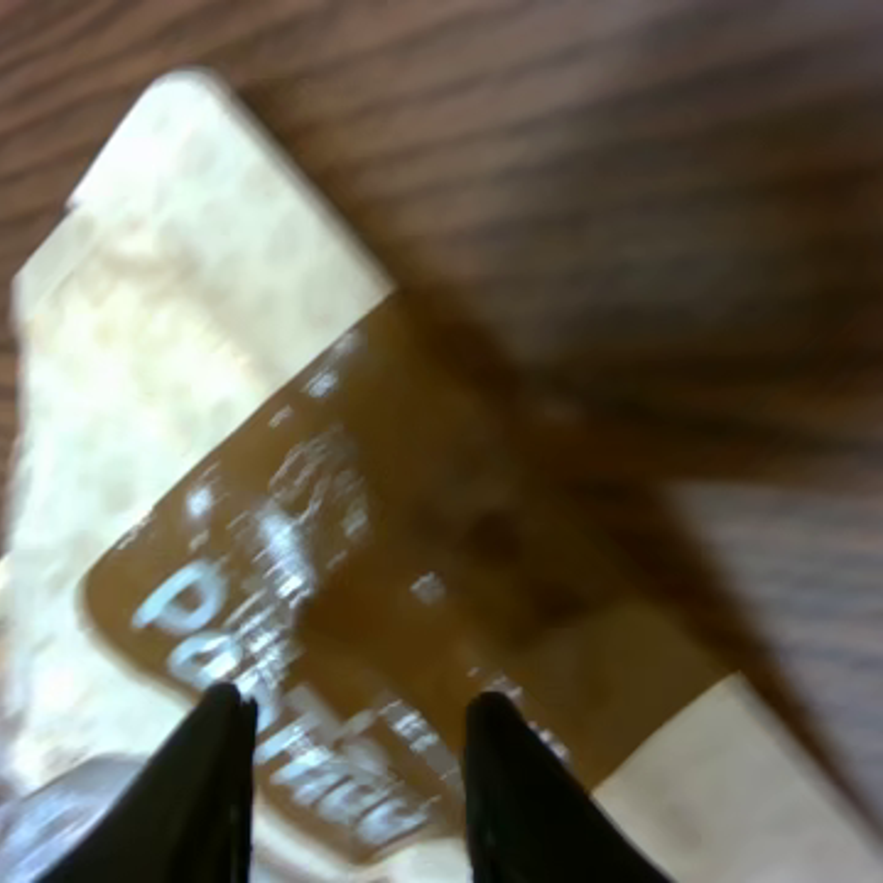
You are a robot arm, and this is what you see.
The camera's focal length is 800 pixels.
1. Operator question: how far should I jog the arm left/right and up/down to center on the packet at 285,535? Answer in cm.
left 1.3 cm and up 1.4 cm
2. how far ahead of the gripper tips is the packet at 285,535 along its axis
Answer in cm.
2.1 cm
